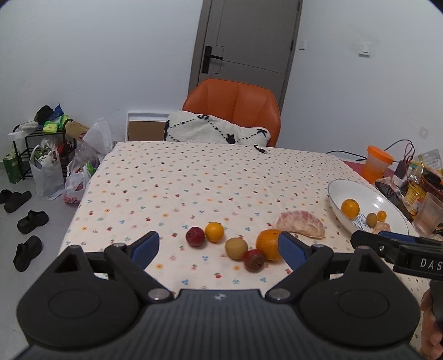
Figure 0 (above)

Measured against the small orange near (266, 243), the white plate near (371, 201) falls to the right in the image.
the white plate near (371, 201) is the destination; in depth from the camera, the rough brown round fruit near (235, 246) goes farther
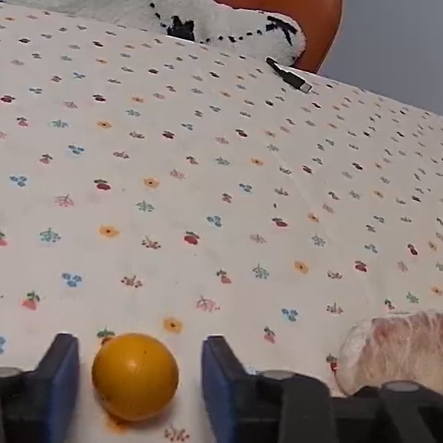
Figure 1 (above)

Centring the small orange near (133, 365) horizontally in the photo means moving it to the right.
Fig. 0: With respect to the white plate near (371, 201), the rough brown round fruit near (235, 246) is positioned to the left in the frame.
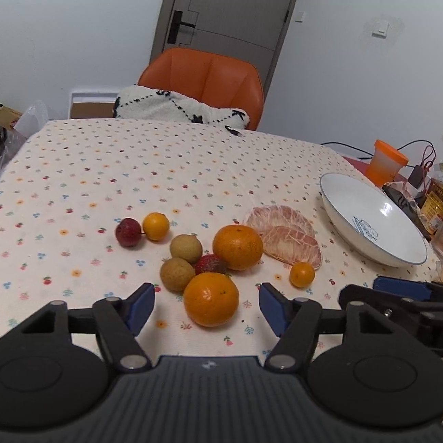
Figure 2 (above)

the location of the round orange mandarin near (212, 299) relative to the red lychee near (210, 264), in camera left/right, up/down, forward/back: 0.1cm right, 1.8cm down and 3.3cm back
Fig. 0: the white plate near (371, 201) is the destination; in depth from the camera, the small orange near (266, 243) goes farther
